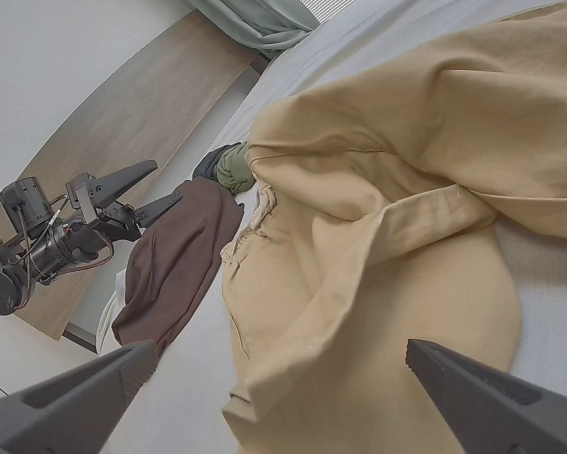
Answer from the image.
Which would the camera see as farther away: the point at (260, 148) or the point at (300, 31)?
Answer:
the point at (300, 31)
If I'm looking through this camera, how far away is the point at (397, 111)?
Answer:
13.3 cm
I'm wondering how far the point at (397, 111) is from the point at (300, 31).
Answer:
121.5 cm
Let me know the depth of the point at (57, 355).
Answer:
66.4 cm
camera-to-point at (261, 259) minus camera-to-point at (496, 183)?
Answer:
17.0 cm
